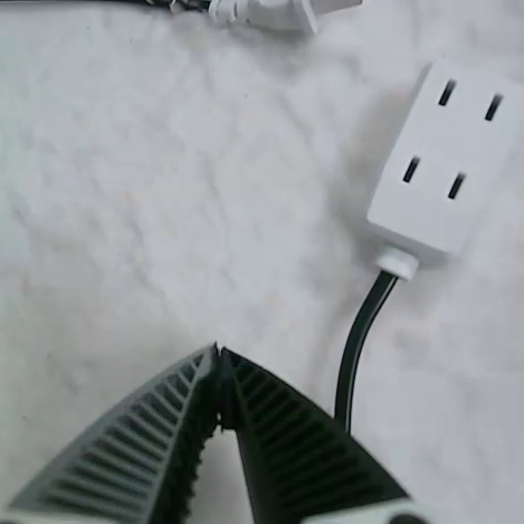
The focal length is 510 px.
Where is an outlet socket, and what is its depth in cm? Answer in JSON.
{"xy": [445, 167], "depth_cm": 12.0}
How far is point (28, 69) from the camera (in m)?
0.178
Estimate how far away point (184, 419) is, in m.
0.099
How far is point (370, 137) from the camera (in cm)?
14.3
